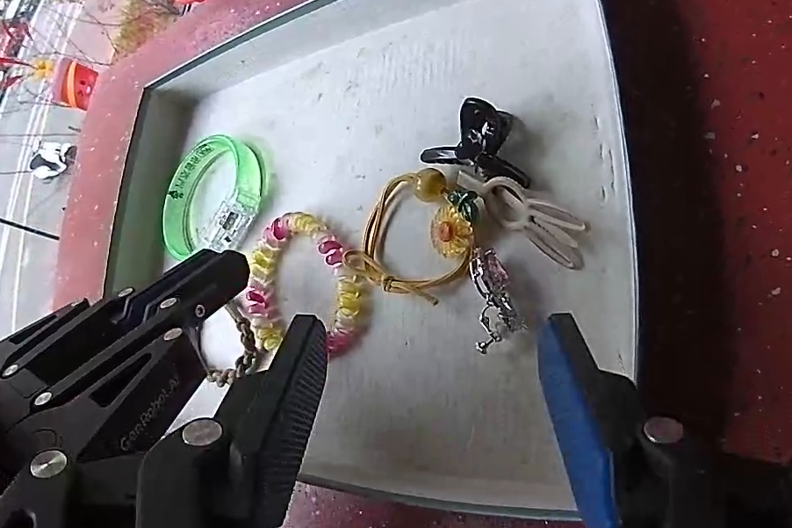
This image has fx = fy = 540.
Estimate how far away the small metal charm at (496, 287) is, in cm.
19.4
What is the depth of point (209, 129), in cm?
32.0
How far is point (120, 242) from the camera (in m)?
0.30
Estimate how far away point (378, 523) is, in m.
0.19
